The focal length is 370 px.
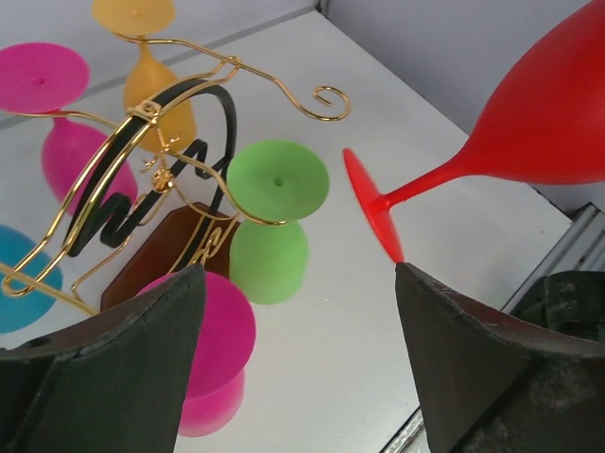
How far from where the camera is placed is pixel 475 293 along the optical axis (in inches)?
21.92

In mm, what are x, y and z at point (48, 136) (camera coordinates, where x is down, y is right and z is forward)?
(-84, -238, 337)

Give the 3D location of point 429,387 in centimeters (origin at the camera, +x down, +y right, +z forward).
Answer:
(4.9, 3.8, 11.1)

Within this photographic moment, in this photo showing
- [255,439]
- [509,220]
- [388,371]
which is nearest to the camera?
[255,439]

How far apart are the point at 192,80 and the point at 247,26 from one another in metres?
0.58

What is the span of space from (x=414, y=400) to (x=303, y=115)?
1.649ft

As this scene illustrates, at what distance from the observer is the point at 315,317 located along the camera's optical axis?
1.653 feet

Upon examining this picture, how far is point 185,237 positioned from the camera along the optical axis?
0.52 metres

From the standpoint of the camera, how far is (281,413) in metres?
0.44

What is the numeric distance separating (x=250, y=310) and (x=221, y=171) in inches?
10.78

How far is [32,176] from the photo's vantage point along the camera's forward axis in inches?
21.40

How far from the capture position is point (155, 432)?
0.322 feet

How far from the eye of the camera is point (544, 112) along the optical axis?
0.16 meters

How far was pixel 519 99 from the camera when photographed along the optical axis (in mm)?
171

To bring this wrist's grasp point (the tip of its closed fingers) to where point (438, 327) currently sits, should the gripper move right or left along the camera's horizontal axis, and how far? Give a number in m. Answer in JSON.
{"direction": "right", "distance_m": 0.039}

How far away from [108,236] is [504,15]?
2.281 ft

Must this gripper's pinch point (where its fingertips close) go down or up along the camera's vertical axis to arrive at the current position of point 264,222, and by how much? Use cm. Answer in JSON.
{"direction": "up", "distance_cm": 2.2}

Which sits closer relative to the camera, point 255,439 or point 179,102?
point 179,102

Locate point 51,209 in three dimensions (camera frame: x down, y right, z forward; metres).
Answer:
(-0.025, -0.363, 0.521)

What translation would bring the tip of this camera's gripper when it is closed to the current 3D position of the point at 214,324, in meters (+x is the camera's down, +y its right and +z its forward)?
(0.039, -0.051, 0.066)

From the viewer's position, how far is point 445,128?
72.3cm

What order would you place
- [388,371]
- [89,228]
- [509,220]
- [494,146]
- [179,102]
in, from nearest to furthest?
1. [494,146]
2. [89,228]
3. [179,102]
4. [388,371]
5. [509,220]

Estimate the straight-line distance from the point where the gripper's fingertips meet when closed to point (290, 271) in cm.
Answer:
21.0

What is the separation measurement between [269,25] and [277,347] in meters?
0.69

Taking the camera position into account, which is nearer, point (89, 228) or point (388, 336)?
point (89, 228)

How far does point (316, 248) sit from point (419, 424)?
26.8 cm

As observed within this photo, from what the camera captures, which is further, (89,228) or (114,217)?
(114,217)
